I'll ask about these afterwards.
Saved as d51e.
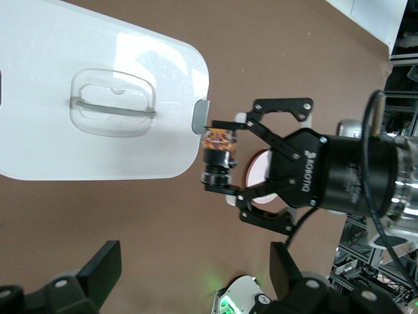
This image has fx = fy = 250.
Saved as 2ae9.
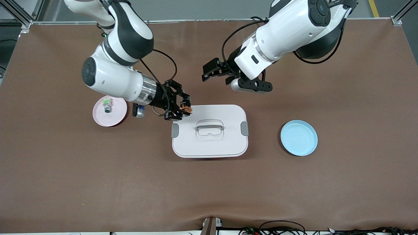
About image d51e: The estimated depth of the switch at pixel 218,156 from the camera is 244 mm.
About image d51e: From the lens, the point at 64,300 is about 92 mm away.
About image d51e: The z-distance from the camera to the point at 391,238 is 211 mm.
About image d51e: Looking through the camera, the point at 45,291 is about 101 mm away.
